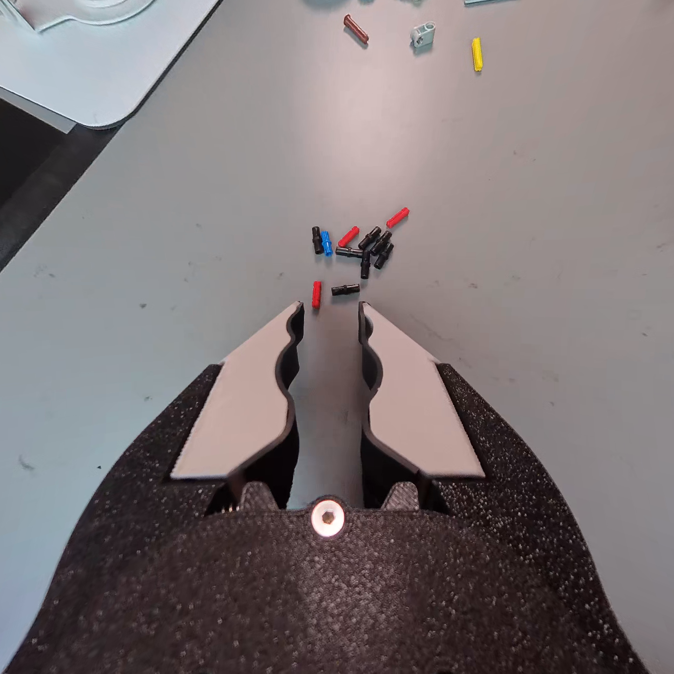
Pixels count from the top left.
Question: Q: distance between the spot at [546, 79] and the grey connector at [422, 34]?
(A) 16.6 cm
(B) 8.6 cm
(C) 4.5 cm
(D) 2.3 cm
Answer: B

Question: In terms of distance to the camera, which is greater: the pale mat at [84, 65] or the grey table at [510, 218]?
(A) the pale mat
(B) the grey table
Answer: A

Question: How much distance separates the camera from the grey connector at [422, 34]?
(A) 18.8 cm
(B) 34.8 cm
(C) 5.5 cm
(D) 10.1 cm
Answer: A

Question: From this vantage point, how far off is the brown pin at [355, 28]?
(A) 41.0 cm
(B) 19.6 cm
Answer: B

